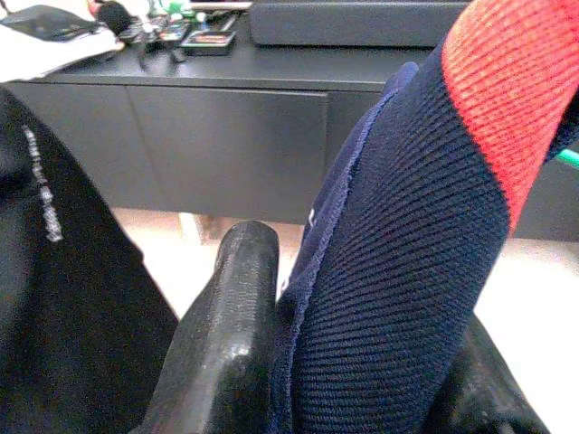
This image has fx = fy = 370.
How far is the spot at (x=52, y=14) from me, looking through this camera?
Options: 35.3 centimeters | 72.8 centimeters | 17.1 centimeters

72.8 centimeters

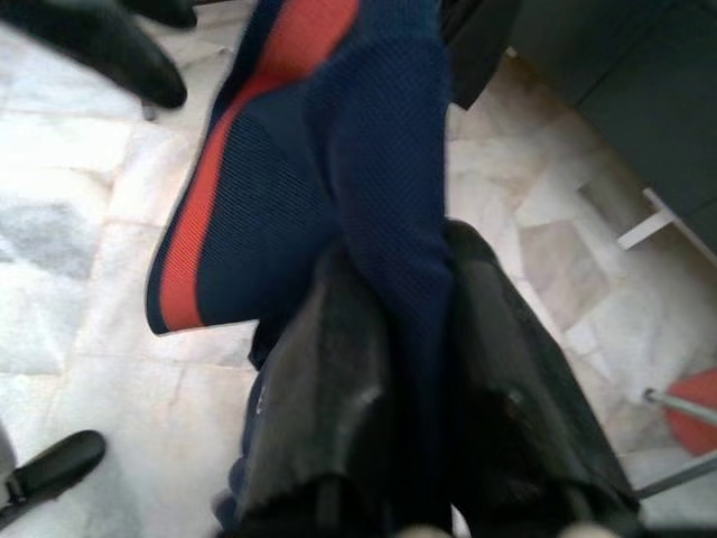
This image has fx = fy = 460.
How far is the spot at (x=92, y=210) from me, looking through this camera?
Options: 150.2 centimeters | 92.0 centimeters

92.0 centimeters

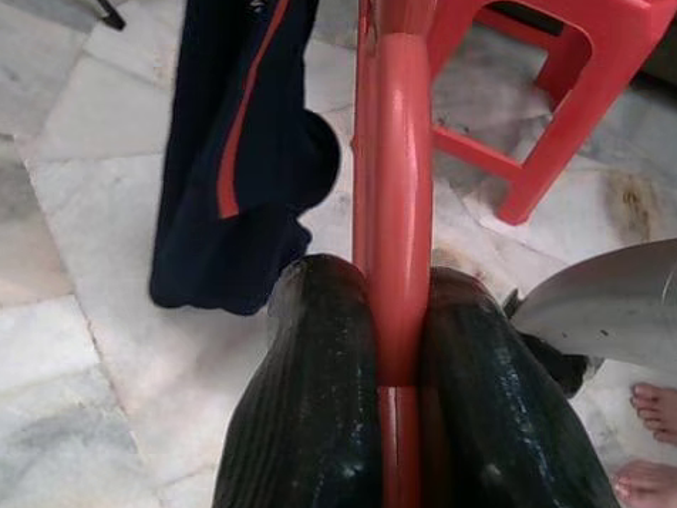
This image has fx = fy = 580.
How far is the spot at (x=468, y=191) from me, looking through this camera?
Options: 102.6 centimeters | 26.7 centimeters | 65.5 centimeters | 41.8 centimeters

102.6 centimeters

